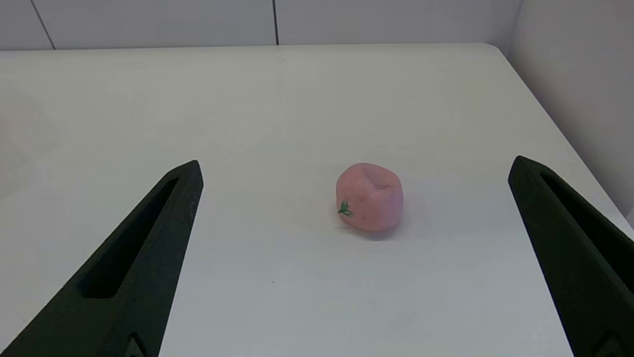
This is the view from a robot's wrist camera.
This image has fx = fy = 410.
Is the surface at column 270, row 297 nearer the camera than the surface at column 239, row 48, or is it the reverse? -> the surface at column 270, row 297
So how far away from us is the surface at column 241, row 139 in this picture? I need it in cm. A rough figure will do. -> I'd say 48 centimeters.
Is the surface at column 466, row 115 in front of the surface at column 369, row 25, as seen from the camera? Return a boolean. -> True
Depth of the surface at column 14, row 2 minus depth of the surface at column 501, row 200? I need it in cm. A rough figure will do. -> I'd say 17 centimeters.
